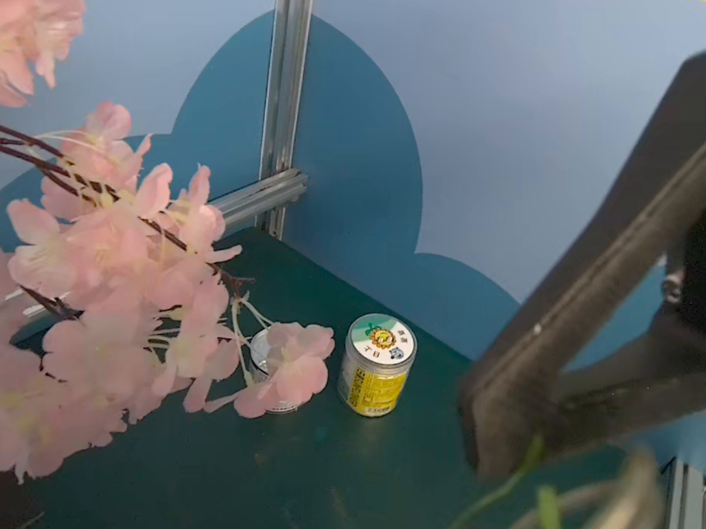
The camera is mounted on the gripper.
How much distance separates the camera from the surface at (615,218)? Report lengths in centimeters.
It's about 8.0 cm away.
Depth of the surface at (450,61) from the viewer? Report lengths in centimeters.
61.4 cm.
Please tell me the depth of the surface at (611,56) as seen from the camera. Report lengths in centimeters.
Approximately 50.6 cm.
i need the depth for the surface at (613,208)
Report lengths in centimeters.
About 8.1 cm.
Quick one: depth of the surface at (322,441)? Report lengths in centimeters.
Close to 59.1 cm.
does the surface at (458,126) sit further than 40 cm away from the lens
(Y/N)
Y.
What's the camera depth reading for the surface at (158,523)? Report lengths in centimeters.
Somewhere near 50.5 cm.
